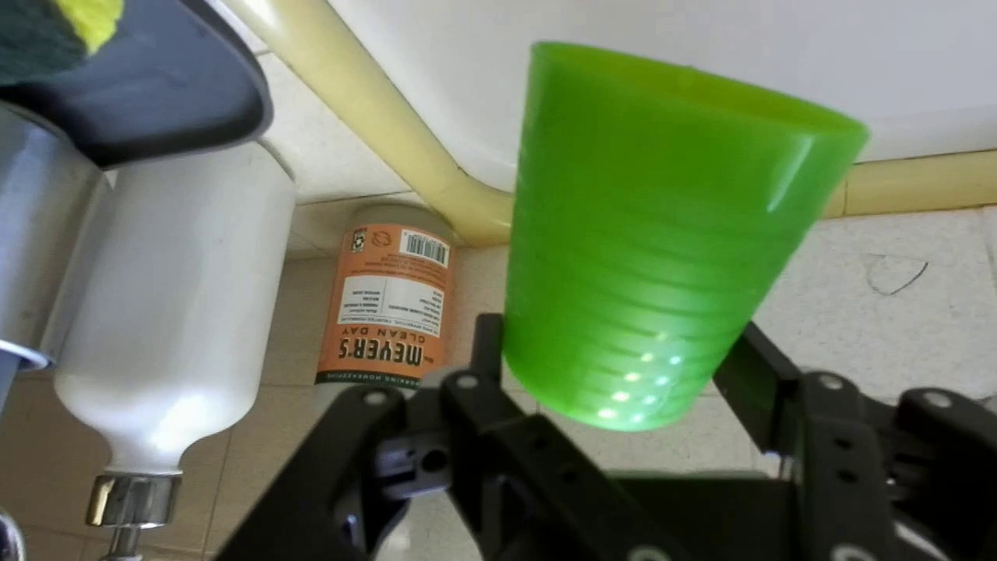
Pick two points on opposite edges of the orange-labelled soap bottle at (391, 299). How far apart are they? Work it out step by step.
True size ~ 6.3 cm
Edge pixels: (333, 289), (447, 310)
Size in pixels = sqrt((447 - 333)**2 + (310 - 289)**2) = 116 px
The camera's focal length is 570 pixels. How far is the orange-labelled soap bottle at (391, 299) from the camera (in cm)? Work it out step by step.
Depth = focal length * true size / size in pixels = 570 * 6.3 / 116 = 31.0 cm
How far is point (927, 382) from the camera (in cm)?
25.9
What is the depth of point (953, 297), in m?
0.27
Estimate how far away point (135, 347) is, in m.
0.23
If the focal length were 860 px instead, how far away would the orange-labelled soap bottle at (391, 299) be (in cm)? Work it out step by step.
Depth = focal length * true size / size in pixels = 860 * 6.3 / 116 = 46.7 cm
